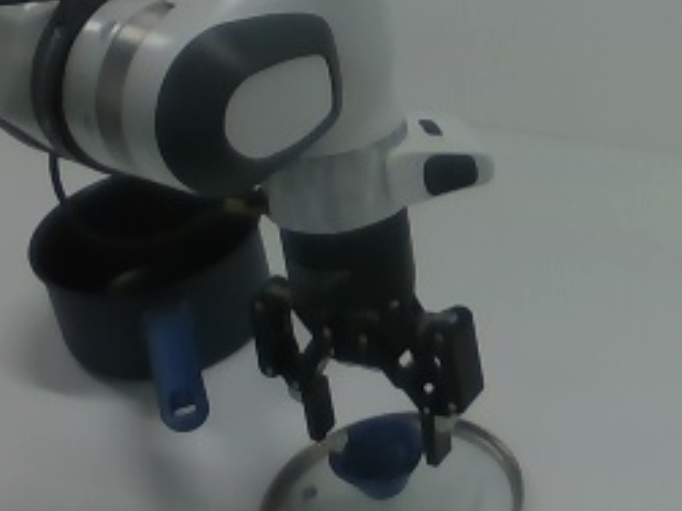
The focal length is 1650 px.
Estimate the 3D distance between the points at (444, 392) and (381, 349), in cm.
4.4
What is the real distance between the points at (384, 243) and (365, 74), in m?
0.103
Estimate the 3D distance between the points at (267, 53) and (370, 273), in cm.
17.1
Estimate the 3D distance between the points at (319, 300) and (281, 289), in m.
0.073
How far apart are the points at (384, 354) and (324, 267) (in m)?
0.071
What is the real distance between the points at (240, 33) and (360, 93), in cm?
9.7
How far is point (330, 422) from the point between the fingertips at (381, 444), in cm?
4.1
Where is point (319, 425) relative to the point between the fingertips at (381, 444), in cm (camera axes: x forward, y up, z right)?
0.9, 1.1, -3.9
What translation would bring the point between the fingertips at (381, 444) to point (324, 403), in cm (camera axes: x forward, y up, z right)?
1.2, 2.4, -3.6
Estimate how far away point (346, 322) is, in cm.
96.8
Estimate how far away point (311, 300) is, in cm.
93.6
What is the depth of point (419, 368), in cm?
97.1
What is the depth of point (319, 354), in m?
0.983
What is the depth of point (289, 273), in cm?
94.2
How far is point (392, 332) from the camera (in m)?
0.955
